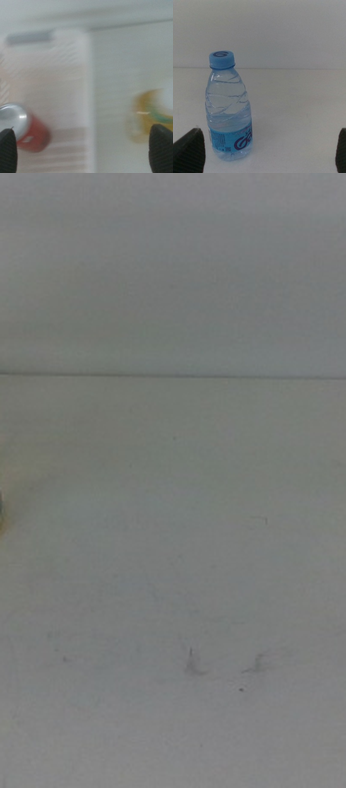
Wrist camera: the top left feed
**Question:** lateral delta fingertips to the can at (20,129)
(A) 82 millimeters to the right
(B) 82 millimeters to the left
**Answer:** B

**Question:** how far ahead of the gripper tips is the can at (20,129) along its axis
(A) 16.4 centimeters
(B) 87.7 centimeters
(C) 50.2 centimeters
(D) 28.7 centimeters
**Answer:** A

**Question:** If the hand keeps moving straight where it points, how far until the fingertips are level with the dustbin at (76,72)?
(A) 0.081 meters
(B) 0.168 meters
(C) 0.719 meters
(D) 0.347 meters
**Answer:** D

